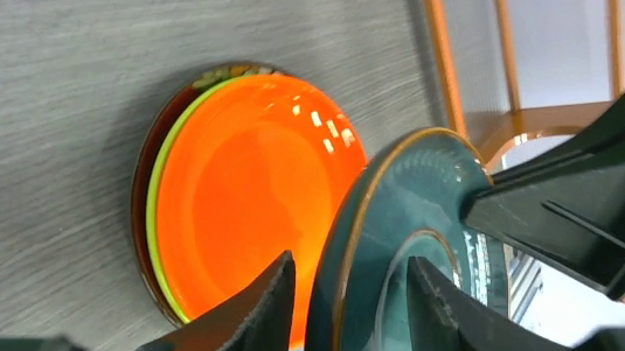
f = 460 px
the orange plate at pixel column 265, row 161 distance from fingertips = 13.2 centimetres
